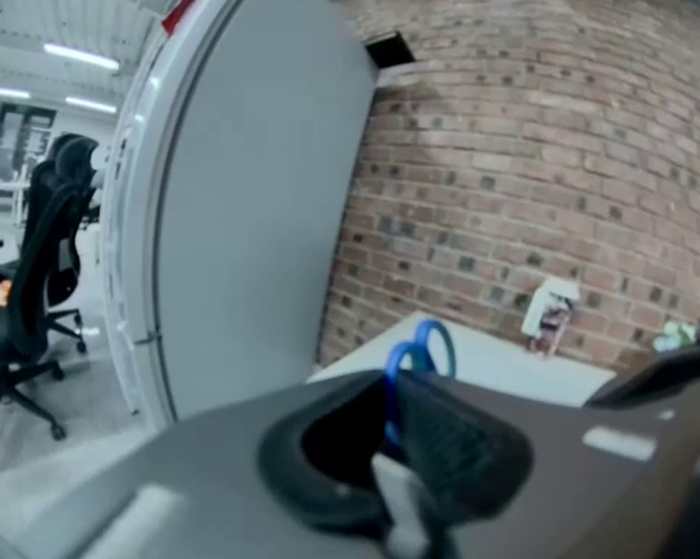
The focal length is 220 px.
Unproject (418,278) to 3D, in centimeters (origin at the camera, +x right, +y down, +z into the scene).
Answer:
(19.8, -0.1, 62.3)

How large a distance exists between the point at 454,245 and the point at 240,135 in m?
0.563

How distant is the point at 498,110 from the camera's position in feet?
1.413

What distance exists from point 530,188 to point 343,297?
0.670 metres

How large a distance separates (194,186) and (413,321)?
542mm

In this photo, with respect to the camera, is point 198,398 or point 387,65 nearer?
point 198,398

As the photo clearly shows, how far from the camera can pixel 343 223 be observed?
2.475 ft

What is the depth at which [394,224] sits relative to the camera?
649 mm

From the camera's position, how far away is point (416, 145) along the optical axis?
0.584 m

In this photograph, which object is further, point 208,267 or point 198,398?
point 198,398

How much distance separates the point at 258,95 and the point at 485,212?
23.37 inches

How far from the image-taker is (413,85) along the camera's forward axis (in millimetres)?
562

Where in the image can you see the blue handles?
(422, 349)

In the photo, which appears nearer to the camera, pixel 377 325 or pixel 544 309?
pixel 544 309

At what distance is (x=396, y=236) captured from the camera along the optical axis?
649mm

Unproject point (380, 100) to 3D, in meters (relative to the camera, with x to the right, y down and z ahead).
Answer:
(0.087, -0.638, 0.636)

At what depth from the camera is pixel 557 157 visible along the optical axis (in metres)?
0.365

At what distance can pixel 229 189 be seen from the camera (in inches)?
14.80
